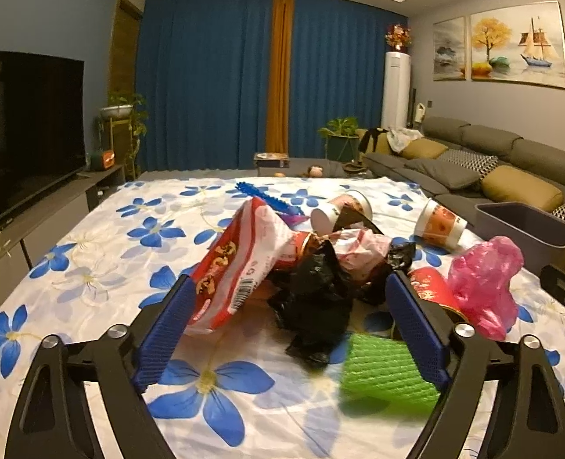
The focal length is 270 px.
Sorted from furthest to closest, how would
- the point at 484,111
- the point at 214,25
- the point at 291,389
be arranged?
the point at 214,25
the point at 484,111
the point at 291,389

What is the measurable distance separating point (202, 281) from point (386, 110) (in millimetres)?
3573

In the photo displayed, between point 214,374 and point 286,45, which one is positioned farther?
point 286,45

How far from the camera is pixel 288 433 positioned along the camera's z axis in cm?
15.0

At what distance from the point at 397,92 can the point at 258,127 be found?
1860 mm

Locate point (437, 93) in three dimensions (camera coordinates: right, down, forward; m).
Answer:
(1.887, -1.617, 2.544)

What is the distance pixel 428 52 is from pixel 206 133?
3079 mm

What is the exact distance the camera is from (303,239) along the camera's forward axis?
27.4 cm

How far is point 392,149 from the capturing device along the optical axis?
103.21 inches

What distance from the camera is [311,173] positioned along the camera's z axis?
1.519 m

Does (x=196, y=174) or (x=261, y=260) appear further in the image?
(x=196, y=174)

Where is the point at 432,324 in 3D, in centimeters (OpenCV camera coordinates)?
(4.7, 3.1, 7.2)

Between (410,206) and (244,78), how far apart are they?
3015 mm

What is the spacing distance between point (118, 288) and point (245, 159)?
10.515 ft

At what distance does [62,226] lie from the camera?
112.4 cm

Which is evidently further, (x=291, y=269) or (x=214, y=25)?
(x=214, y=25)

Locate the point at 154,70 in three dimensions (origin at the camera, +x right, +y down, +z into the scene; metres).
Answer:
(-1.640, -1.949, 2.639)

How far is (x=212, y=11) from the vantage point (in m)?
2.426

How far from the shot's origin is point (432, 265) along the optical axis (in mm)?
352

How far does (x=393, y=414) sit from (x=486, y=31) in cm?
310.9

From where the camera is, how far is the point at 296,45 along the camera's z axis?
277.2 centimetres

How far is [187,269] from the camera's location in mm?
328

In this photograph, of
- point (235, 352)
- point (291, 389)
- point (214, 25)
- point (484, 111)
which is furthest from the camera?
point (214, 25)
